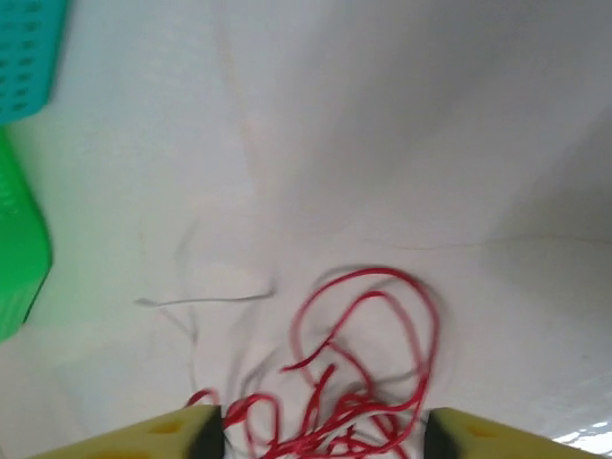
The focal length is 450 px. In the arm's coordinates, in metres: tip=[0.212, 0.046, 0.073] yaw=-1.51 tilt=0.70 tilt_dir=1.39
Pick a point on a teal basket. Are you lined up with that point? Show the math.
Teal basket: at (8, 34)
Spot straight below the gripper: (445, 333)
Gap right in the picture ≈ -0.214 m
Gap up in the picture ≈ 0.102 m
Picture right, in the arm's axes = (cos(yaw), sin(yaw)) = (cos(-1.51), sin(-1.51)) = (0.061, -0.998)
Picture up, in the arm's axes = (-sin(yaw), cos(yaw)) = (0.998, 0.061)
Move = gap right × picture right + gap up × picture up = -0.214 × (0.061, -0.998) + 0.102 × (0.998, 0.061) = (0.089, 0.220) m
Target = tip + move = (0.212, 0.046) + (0.089, 0.220) = (0.301, 0.266) m
Length of the move = √(0.089² + 0.220²) = 0.237 m
Lined up (within 0.02 m)? 0.237 ≥ 0.02, so no
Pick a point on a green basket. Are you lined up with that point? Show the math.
Green basket: at (3, 244)
Spot straight below the gripper: (445, 333)
Gap right in the picture ≈ -0.302 m
Gap up in the picture ≈ -0.017 m, after correcting for the viewing angle (in raw pixels, the point is above the landing spot)
Picture right, in the arm's axes = (cos(yaw), sin(yaw)) = (cos(-1.51), sin(-1.51)) = (0.061, -0.998)
Picture up, in the arm's axes = (-sin(yaw), cos(yaw)) = (0.998, 0.061)
Move = gap right × picture right + gap up × picture up = -0.302 × (0.061, -0.998) + (-0.017) × (0.998, 0.061) = (-0.035, 0.300) m
Target = tip + move = (0.212, 0.046) + (-0.035, 0.300) = (0.177, 0.346) m
Length of the move = √((-0.035)² + 0.300²) = 0.302 m
Lined up (within 0.02 m)? 0.302 ≥ 0.02, so no
